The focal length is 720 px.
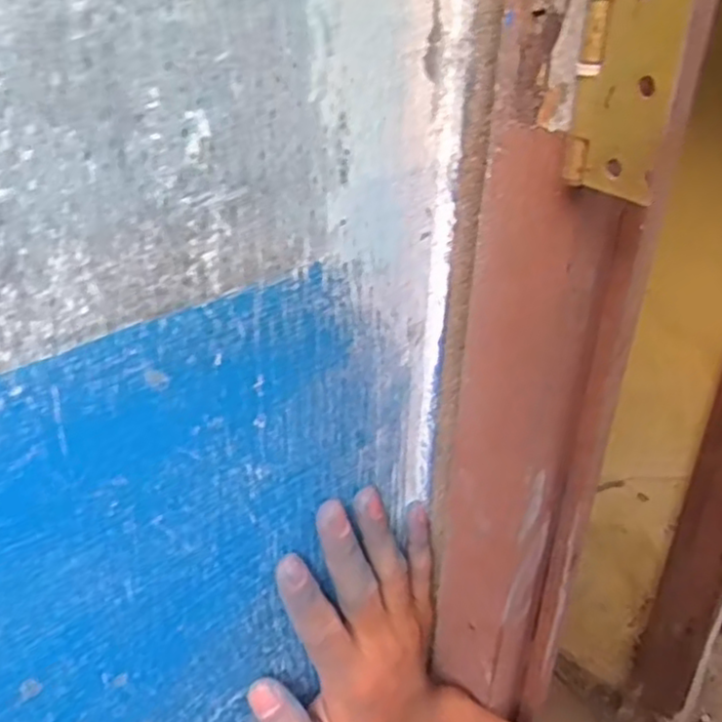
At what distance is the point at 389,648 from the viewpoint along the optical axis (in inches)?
14.05

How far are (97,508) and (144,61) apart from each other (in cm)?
13.7

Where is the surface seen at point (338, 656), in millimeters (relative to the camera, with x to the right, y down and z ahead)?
(-11, 135, 335)

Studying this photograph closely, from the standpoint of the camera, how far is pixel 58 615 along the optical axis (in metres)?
0.24

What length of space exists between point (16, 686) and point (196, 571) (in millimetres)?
69

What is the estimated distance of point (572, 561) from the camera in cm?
38.7

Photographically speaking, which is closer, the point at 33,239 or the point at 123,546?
the point at 33,239

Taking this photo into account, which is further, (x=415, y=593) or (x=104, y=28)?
(x=415, y=593)

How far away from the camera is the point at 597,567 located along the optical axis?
5.329 ft

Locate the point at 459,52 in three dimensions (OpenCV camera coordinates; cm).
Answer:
(3.6, -11.4, 26.2)

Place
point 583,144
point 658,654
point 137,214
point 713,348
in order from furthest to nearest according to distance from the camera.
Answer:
point 658,654, point 713,348, point 583,144, point 137,214

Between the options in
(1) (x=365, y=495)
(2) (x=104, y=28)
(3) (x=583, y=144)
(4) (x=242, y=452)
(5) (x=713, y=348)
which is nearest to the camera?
(2) (x=104, y=28)

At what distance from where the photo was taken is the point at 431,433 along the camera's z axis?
0.35 meters

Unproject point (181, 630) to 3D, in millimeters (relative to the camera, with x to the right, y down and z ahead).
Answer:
(-70, 105, 284)

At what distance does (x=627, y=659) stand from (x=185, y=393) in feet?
5.63

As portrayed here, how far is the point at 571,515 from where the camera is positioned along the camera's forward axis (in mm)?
370

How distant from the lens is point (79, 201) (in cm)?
18.7

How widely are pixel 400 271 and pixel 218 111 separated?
11.2 cm

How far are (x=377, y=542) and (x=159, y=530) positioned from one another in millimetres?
123

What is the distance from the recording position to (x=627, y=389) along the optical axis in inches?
57.52

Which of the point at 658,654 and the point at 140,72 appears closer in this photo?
the point at 140,72

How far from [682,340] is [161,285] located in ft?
4.34

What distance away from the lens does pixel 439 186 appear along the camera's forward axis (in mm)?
290
